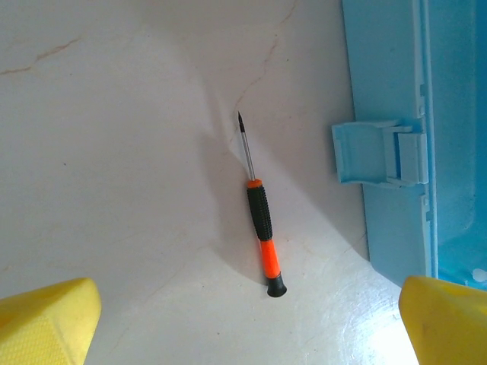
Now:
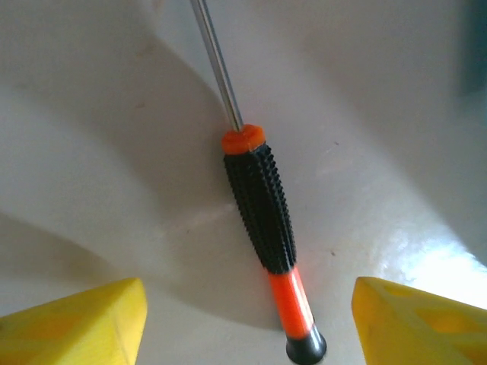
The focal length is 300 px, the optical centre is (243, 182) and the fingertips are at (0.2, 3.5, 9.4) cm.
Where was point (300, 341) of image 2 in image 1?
[273, 279]
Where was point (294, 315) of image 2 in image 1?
[271, 264]
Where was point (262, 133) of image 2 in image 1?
[261, 181]
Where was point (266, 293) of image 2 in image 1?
[258, 257]
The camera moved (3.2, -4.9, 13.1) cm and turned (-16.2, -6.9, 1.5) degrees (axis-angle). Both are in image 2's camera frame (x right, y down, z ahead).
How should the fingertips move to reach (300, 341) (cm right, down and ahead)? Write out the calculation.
In image 1: (273, 279)
Lens distortion: small
With the camera's turn undone = (273, 279) rotated by (16.2, 6.9, -1.5) degrees = (309, 191)
Shift in y = 191 - 341 = -150 px
Pixels from centre = 191 - 182 = 9 px
Depth = (focal length · move down - pixels from centre · move ahead) / shift = (300 · (-4.9) - 9 · 13.1) / (-150) = (-1470 - 117.9) / (-150) = -1587.9 / (-150) = 10.6 cm
Right of the camera = (x - centre x) · depth / focal length = (300 - 243) · 10.6 / 300 = 2.0 cm
Down from the camera = (y - centre y) · depth / focal length = (341 - 182) · 10.6 / 300 = 5.6 cm
Offset = (right, down, depth) - fingertips = (2.0, 5.6, 10.6) - (0.2, 3.5, 9.4) = (1.8, 2.1, 1.2) cm
Would closing now pinch that exact spot? no
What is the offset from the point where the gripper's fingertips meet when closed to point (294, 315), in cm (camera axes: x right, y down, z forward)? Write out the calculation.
In image 1: (271, 264)
Lens distortion: small
With the camera's turn undone = (271, 264) rotated by (16.2, 6.9, -1.5) degrees = (308, 177)
Shift in y = 177 - 315 = -138 px
Pixels from centre = 177 - 182 = -5 px
Depth = (focal length · move down - pixels from centre · move ahead) / shift = (300 · (-4.9) - (-5) · 13.1) / (-138) = (-1470 - (-65.5)) / (-138) = -1404.5 / (-138) = 10.2 cm
Right of the camera = (x - centre x) · depth / focal length = (294 - 243) · 10.2 / 300 = 1.7 cm
Down from the camera = (y - centre y) · depth / focal length = (315 - 182) · 10.2 / 300 = 4.5 cm
Offset = (right, down, depth) - fingertips = (1.7, 4.5, 10.2) - (0.2, 3.5, 9.4) = (1.5, 1.0, 0.8) cm
Would closing now pinch that exact spot? maybe
